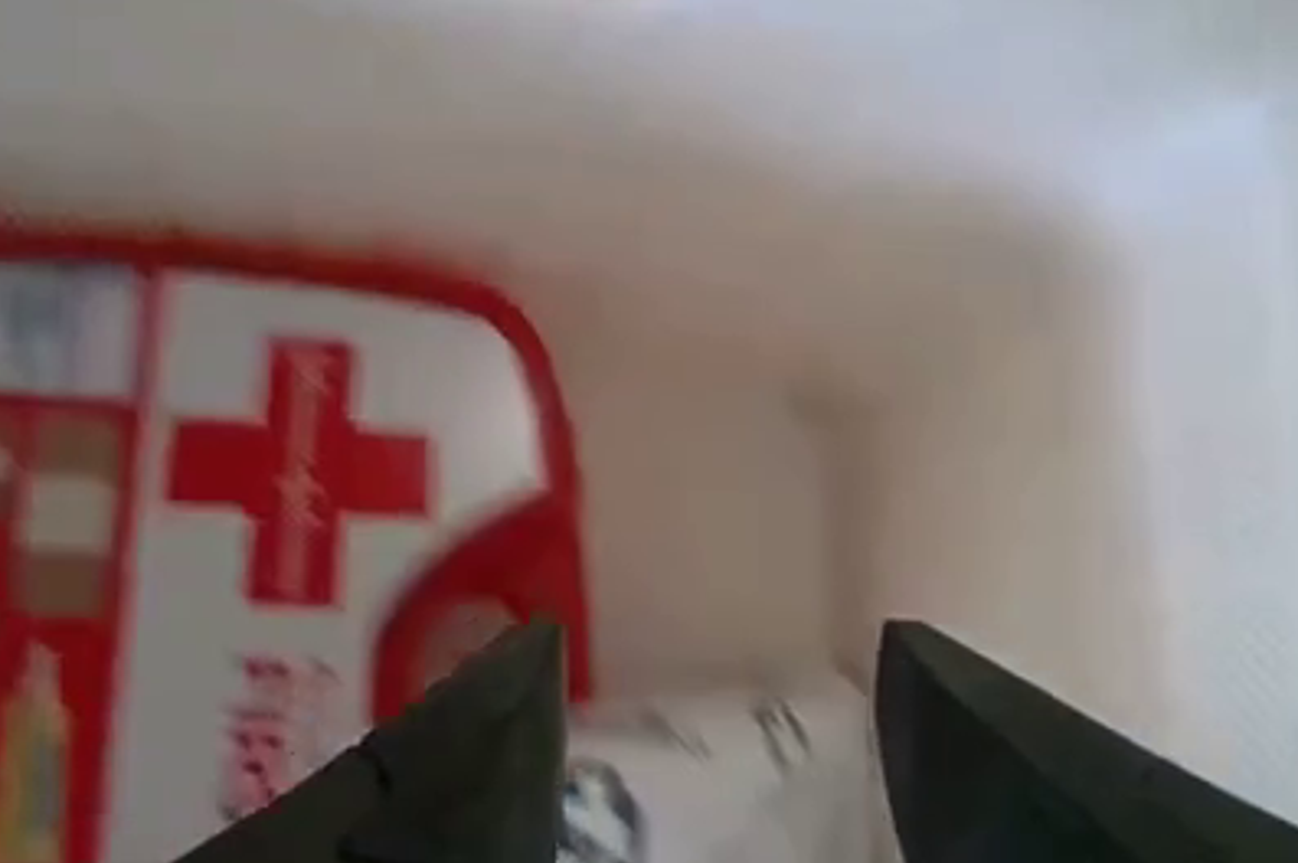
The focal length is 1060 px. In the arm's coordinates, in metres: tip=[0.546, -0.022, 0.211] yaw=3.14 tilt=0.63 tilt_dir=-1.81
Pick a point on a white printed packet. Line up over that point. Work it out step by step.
White printed packet: at (684, 841)
Going straight down, the gripper lands at: (618, 717)
Gap right in the picture ≈ 0.013 m
Gap up in the picture ≈ -0.022 m
Picture right, in the arm's axes = (cos(yaw), sin(yaw)) = (cos(3.14), sin(3.14)) = (-1.000, 0.002)
Picture up, in the arm's axes = (-sin(yaw), cos(yaw)) = (-0.002, -1.000)
Move = gap right × picture right + gap up × picture up = 0.013 × (-1.000, 0.002) + (-0.022) × (-0.002, -1.000) = (-0.013, 0.022) m
New position = tip + move = (0.546, -0.022) + (-0.013, 0.022) = (0.533, 0.000) m
Distance to move = √((-0.013)² + 0.022²) = 0.026 m
Lined up to begin with (within 0.02 m)? 0.026 ≥ 0.02, so no
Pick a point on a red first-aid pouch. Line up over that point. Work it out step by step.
Red first-aid pouch: at (295, 560)
Going straight down, the gripper lands at: (618, 717)
Gap right in the picture ≈ -0.063 m
Gap up in the picture ≈ 0.032 m
Picture right, in the arm's axes = (cos(yaw), sin(yaw)) = (cos(3.14), sin(3.14)) = (-1.000, 0.002)
Picture up, in the arm's axes = (-sin(yaw), cos(yaw)) = (-0.002, -1.000)
Move = gap right × picture right + gap up × picture up = -0.063 × (-1.000, 0.002) + 0.032 × (-0.002, -1.000) = (0.063, -0.032) m
New position = tip + move = (0.546, -0.022) + (0.063, -0.032) = (0.609, -0.054) m
Distance to move = √(0.063² + (-0.032)²) = 0.071 m
Lined up to begin with (within 0.02 m)? 0.071 ≥ 0.02, so no
